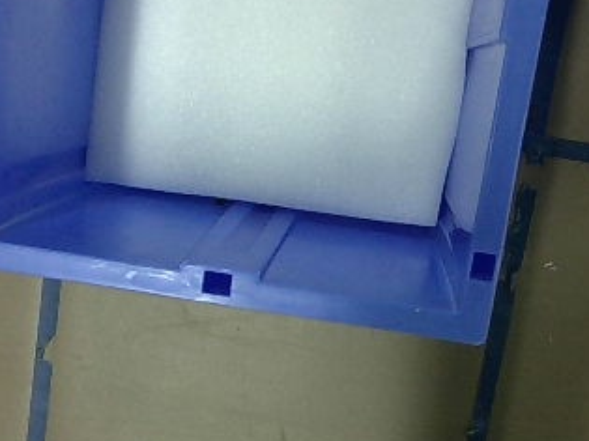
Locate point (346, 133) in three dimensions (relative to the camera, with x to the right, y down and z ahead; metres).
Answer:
(0.025, -0.041, 0.410)

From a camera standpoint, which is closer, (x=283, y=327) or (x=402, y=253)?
(x=402, y=253)

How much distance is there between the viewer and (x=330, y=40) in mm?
403

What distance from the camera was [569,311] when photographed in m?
0.45

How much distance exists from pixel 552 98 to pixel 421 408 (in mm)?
178

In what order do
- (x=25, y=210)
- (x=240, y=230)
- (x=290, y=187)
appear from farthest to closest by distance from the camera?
1. (x=290, y=187)
2. (x=240, y=230)
3. (x=25, y=210)

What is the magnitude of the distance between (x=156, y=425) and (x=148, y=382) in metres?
0.03

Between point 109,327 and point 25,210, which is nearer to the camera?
point 25,210

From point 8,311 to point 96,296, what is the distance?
1.96 inches

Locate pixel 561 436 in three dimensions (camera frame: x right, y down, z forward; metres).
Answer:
(0.144, 0.117, 0.458)

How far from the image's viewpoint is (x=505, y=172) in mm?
304

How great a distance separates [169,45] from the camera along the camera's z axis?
1.348 feet

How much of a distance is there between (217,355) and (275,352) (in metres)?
0.03

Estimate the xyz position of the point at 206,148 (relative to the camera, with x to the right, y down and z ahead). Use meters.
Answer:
(-0.042, -0.034, 0.418)

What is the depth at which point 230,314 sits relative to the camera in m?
0.47

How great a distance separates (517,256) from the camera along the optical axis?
443 millimetres

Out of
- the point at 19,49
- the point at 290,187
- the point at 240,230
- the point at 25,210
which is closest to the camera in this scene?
the point at 19,49

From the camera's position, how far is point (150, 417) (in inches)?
18.97

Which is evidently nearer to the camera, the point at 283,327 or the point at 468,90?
the point at 468,90

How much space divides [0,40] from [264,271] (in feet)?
0.42

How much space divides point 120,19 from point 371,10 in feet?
0.38

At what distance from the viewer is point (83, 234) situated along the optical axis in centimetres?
35.5

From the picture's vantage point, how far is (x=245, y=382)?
1.548ft
